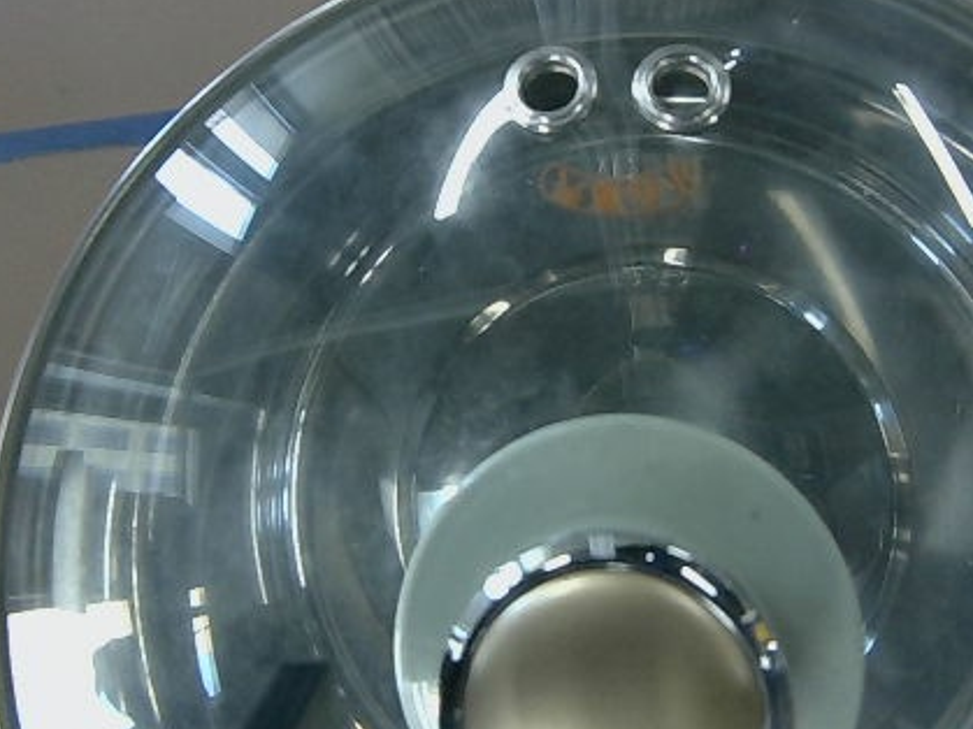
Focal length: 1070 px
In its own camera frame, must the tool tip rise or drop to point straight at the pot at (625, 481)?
Up.
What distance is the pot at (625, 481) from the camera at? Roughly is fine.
0.15 m.
